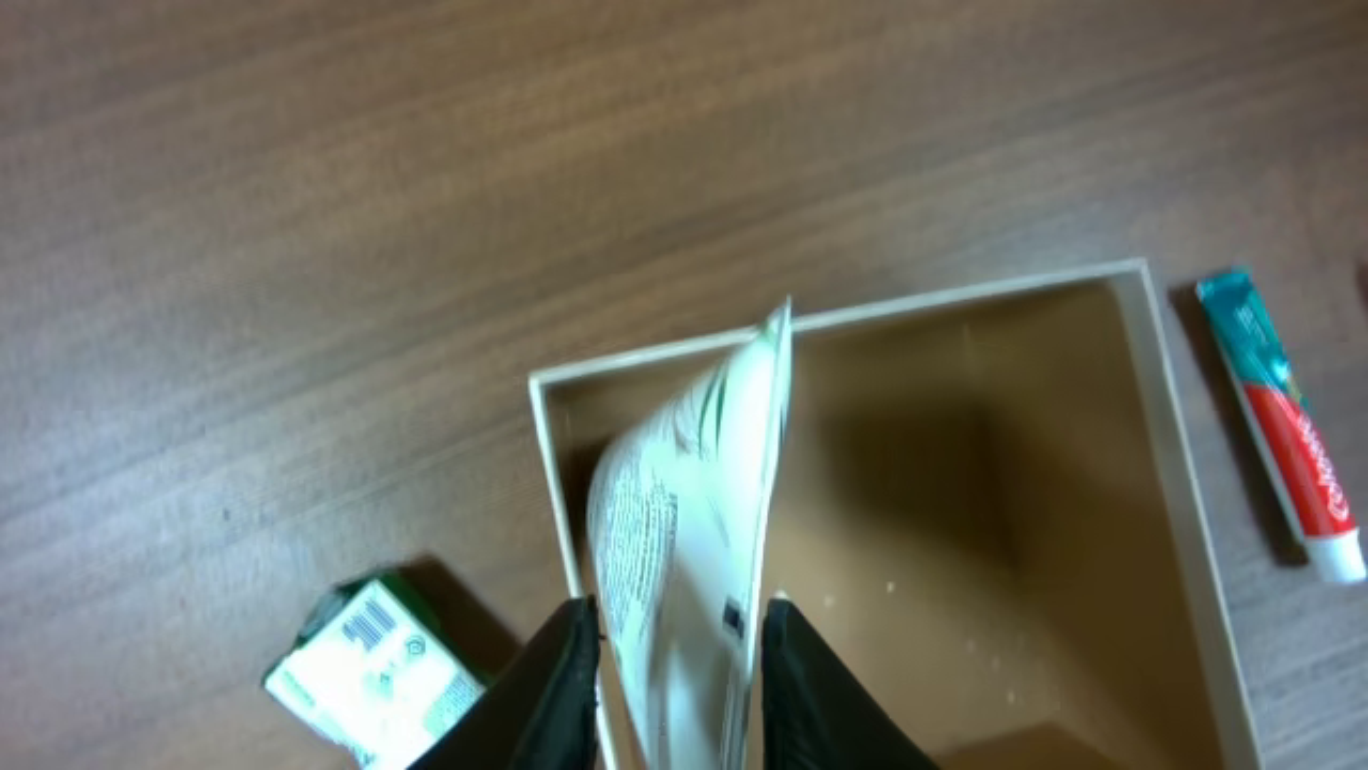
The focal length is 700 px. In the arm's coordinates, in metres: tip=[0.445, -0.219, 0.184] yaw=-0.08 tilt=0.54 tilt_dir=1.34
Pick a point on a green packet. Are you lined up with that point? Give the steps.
Green packet: at (372, 681)
Going straight down, the gripper lands at: (637, 505)
Offset right in the picture ≈ -0.094 m
Offset up in the picture ≈ -0.060 m
Picture right, in the arm's axes = (cos(yaw), sin(yaw)) = (cos(-0.08), sin(-0.08)) = (0.997, -0.080)
Picture up, in the arm's axes = (-sin(yaw), cos(yaw)) = (0.080, 0.997)
Move = offset right · picture right + offset up · picture up = -0.094 · (0.997, -0.080) + (-0.060) · (0.080, 0.997) = (-0.099, -0.052) m
Target = tip + move = (0.445, -0.219) + (-0.099, -0.052) = (0.346, -0.271) m
Length of the move = √((-0.099)² + (-0.052)²) = 0.112 m
Lined up (within 0.02 m)? 0.112 ≥ 0.02, so no
